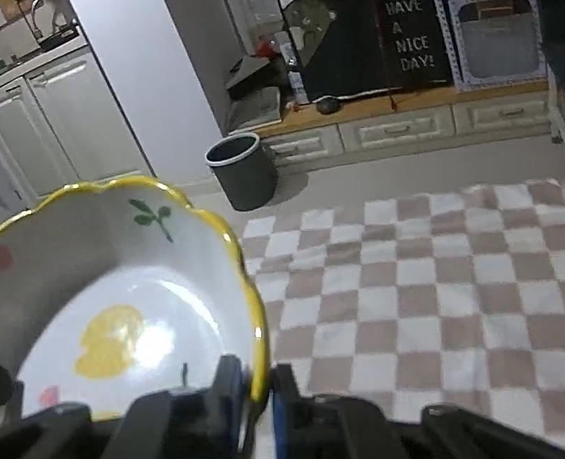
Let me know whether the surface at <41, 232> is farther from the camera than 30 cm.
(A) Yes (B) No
B
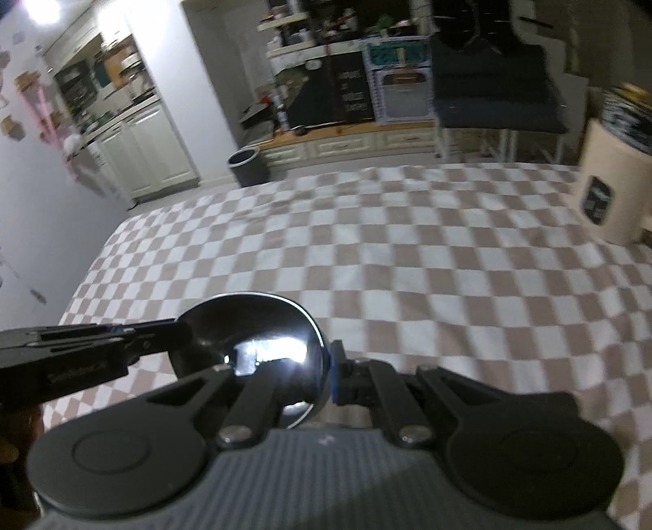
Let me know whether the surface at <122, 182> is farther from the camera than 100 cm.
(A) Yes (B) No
A
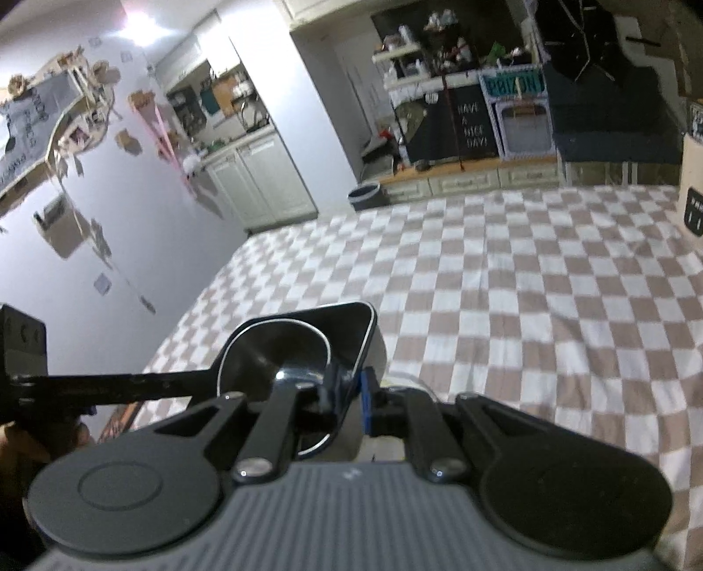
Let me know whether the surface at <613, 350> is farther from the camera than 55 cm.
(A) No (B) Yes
A
